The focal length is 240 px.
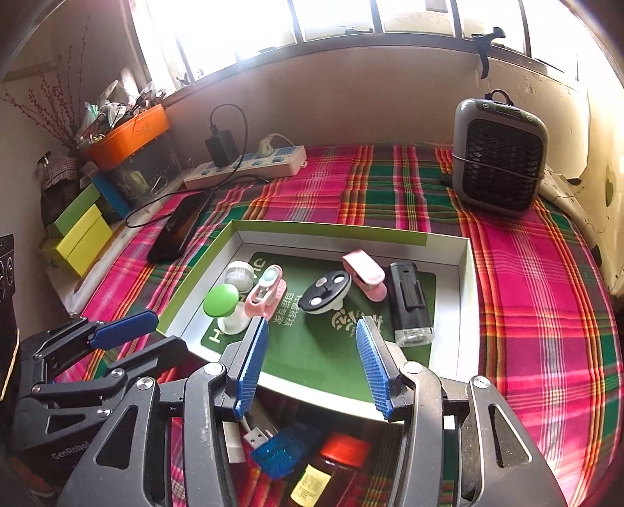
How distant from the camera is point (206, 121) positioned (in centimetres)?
45.3

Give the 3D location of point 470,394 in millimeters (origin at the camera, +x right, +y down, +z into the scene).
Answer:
(55, 46, 60)

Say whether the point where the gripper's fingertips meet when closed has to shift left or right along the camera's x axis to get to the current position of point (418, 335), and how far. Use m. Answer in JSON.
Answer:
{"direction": "right", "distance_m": 0.072}

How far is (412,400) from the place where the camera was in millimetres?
65

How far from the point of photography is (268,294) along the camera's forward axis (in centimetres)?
19.1

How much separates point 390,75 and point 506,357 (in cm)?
41.9

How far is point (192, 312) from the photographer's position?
21.4 cm

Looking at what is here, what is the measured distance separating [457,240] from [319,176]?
0.243 m

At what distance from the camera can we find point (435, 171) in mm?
312

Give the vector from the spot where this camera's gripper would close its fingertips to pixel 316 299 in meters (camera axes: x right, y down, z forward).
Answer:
(0.003, -0.008, 0.054)

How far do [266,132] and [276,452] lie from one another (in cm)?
51.4

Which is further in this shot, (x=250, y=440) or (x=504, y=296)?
(x=504, y=296)

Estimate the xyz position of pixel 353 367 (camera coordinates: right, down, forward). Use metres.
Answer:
(0.031, 0.075, 0.158)

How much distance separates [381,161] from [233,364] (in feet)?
1.226

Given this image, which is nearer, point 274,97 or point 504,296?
point 504,296

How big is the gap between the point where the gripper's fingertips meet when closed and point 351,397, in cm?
6.3

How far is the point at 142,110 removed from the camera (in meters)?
0.374

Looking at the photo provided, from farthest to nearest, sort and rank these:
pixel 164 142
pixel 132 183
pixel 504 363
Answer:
pixel 164 142 > pixel 132 183 > pixel 504 363

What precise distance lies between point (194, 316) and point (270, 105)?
40.9 centimetres

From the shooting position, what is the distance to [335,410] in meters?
0.111

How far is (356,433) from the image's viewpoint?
0.125m

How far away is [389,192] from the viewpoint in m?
0.287

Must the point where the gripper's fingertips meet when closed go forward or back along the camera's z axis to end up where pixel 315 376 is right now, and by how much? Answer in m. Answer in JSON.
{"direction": "forward", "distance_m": 0.029}

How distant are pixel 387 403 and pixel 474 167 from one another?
0.842 feet

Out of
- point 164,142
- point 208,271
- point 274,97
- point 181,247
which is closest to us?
point 208,271

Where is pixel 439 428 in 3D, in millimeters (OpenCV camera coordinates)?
(36, 47, 48)

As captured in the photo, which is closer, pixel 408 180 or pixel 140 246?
pixel 408 180
